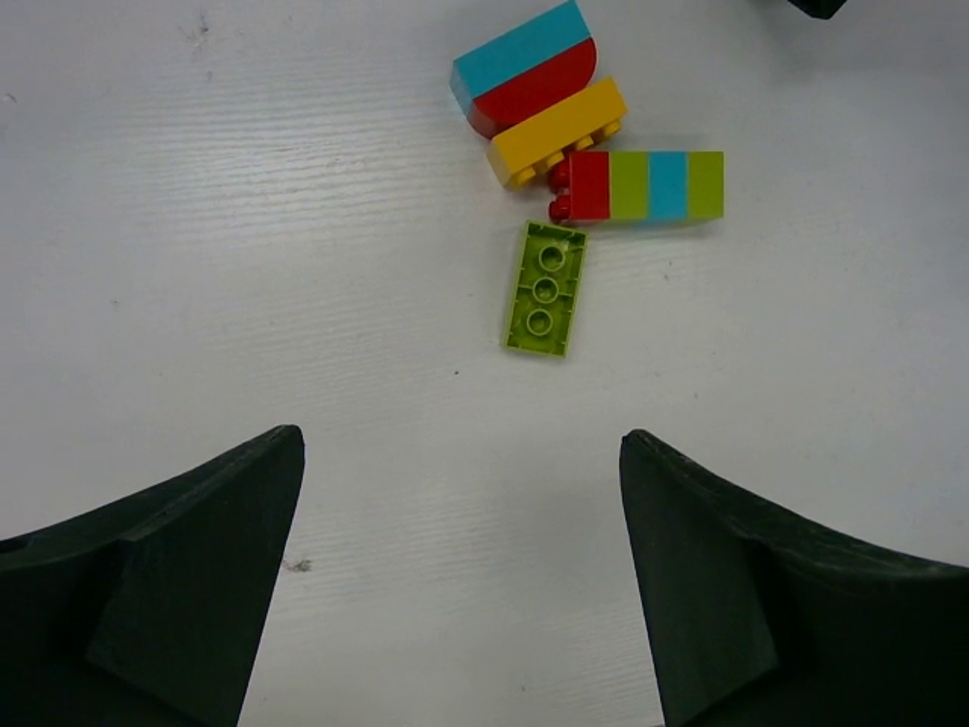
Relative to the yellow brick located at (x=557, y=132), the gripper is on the left.
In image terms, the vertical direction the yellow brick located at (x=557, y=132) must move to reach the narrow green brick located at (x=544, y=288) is down.
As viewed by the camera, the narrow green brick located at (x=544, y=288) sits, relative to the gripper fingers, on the right.
